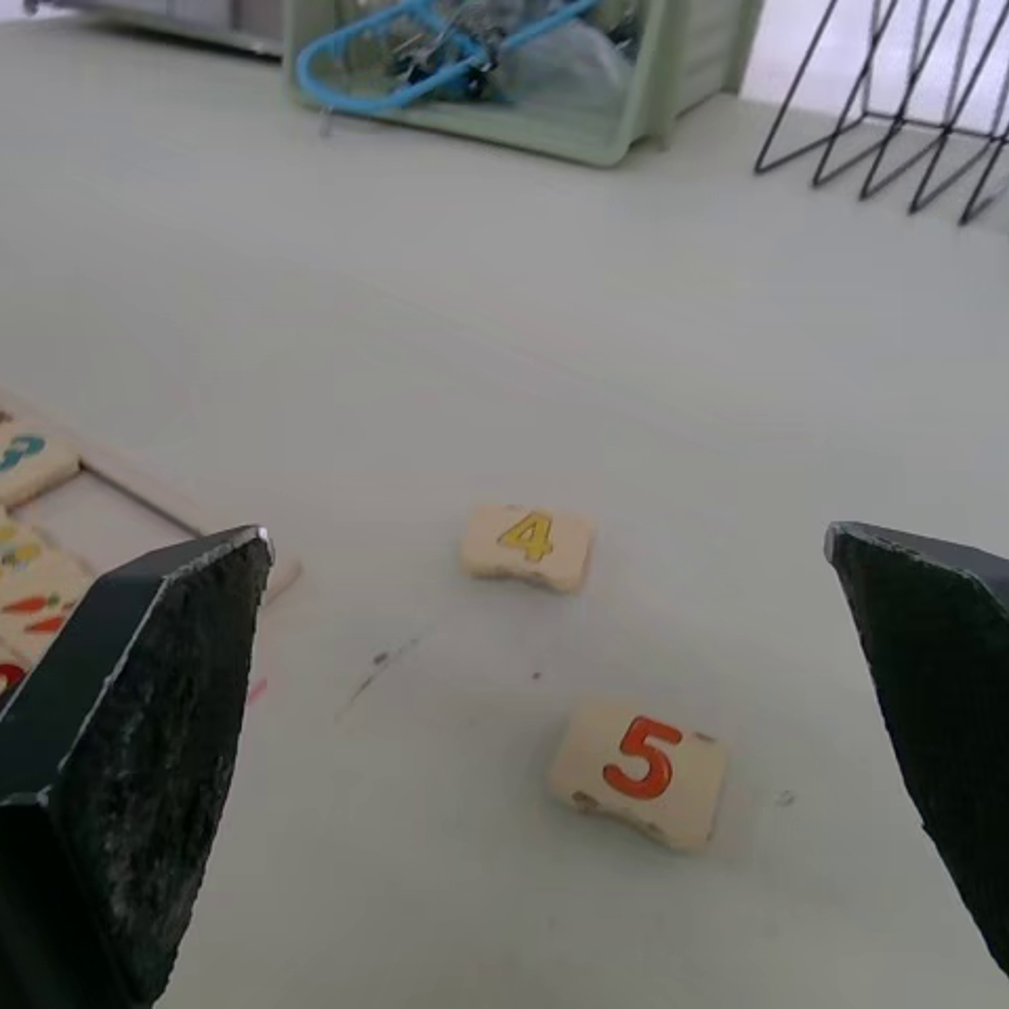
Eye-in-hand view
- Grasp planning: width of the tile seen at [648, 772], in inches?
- 1.4 in
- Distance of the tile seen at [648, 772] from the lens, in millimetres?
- 178 mm
